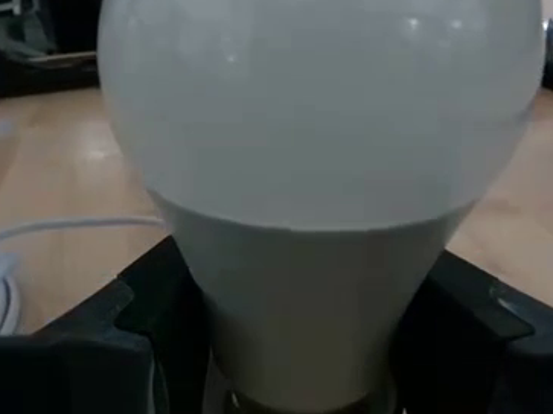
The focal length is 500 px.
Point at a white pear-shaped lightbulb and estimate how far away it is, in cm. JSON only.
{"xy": [322, 61], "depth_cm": 5.5}
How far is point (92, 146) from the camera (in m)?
0.386
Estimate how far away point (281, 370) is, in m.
0.079
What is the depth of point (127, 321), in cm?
6.3
